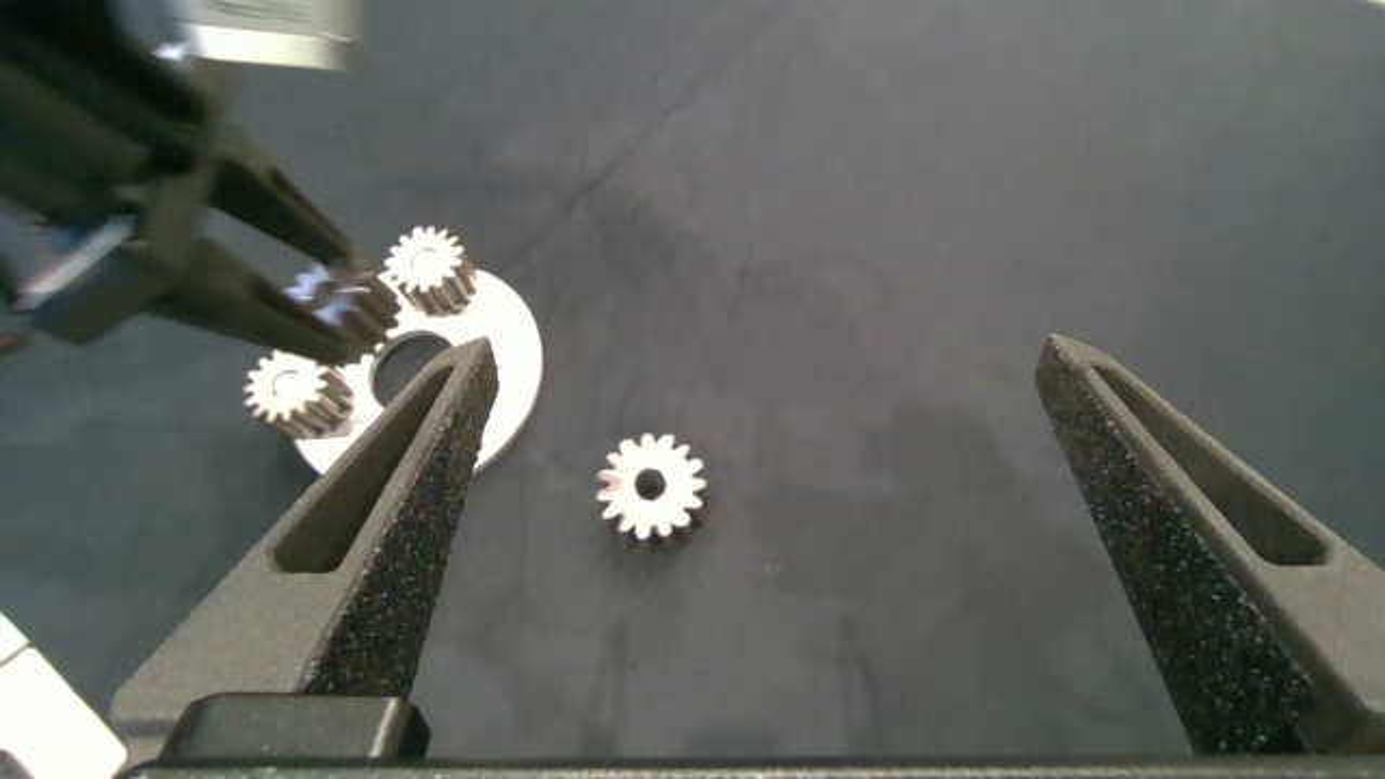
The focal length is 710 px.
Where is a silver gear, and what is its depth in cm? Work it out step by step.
Location: (652, 479)
Edge pixels: (651, 436), (651, 539)
Size in pixels = 539 − 436 = 103 px
Actual size ≈ 4.9 cm
Depth = focal length × actual size ÷ size in pixels = 710 × 4.9 ÷ 103 = 33.8 cm
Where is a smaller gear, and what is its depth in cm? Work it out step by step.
Location: (429, 269)
Edge pixels: (400, 238), (466, 303)
Size in pixels = √((466 − 400)² + (303 − 238)²) = 93 px
Actual size ≈ 4.8 cm
Depth = focal length × actual size ÷ size in pixels = 710 × 4.8 ÷ 93 = 36.6 cm
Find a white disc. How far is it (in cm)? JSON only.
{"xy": [498, 317], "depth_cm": 39.5}
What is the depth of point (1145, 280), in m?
0.40
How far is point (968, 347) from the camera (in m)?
0.38
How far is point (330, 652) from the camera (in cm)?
6.9
